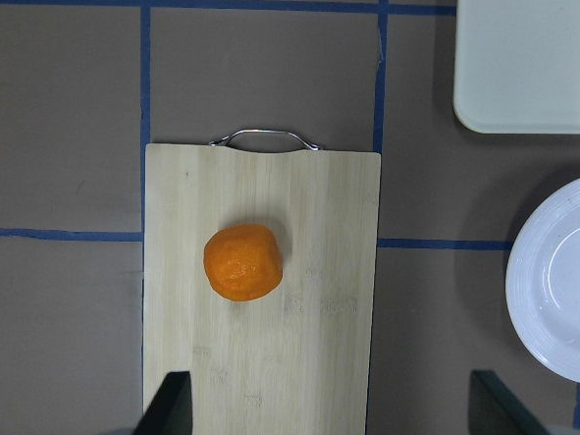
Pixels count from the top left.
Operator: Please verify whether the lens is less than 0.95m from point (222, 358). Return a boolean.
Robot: True
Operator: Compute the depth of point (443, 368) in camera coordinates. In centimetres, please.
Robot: 49.9cm.
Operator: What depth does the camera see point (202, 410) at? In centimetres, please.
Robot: 49.4cm.
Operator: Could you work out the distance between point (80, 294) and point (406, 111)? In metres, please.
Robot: 0.398m.
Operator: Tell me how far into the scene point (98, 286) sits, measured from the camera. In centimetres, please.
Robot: 49.2cm.
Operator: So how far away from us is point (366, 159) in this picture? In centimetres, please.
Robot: 46.9cm.
